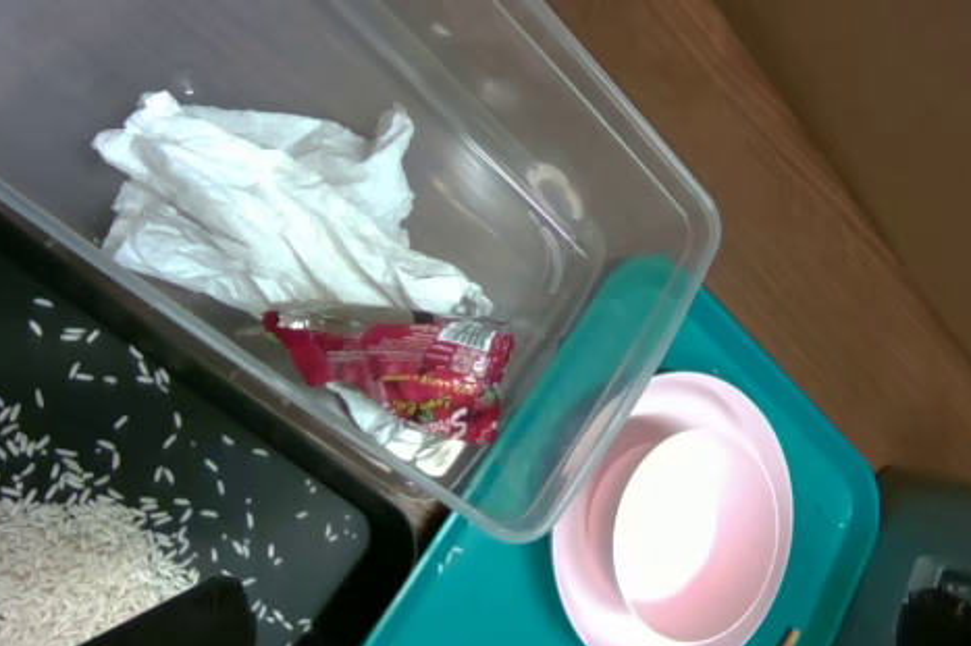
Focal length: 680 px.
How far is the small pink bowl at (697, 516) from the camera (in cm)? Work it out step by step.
Real size: about 13.1 cm
Edges: (673, 638), (718, 430)
Apparent size = sqrt((718 - 673)^2 + (638 - 430)^2) = 213 px
Distance from the camera = focal length * real size / apparent size = 680 * 13.1 / 213 = 41.8 cm
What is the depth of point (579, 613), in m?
0.38
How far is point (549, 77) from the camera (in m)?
0.30
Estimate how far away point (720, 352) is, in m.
0.46
